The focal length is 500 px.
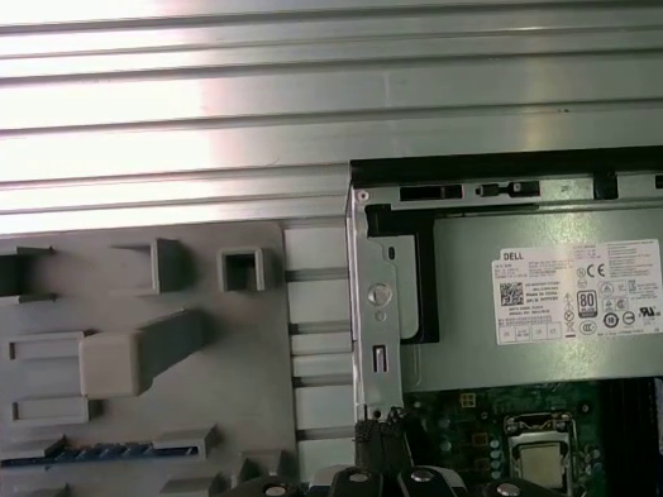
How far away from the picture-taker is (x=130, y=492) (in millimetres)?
370

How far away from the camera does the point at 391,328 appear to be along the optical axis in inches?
8.17

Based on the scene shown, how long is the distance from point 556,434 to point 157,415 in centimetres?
29.0

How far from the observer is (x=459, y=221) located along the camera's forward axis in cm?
22.0

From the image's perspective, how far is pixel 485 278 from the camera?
0.220m

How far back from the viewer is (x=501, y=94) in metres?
0.381

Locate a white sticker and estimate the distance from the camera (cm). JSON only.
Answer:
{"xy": [585, 297], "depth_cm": 21.9}

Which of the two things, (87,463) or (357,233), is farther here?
(87,463)

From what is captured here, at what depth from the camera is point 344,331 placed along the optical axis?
37.8 centimetres

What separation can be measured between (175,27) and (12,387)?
29.6 centimetres

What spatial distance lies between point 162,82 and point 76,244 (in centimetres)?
13.8

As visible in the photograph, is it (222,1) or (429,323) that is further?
(222,1)

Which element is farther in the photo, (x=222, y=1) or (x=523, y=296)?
(x=222, y=1)

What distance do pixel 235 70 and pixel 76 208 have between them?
0.524 feet

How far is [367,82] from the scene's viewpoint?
0.382 metres

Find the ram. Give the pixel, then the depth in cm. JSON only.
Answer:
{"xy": [95, 450], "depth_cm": 36.0}

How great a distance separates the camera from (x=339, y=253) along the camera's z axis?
37.9 cm

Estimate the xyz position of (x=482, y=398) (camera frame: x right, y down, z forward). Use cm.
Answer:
(10.9, 10.9, 35.8)

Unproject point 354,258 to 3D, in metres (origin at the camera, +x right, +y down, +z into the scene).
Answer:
(0.010, 0.004, 0.209)
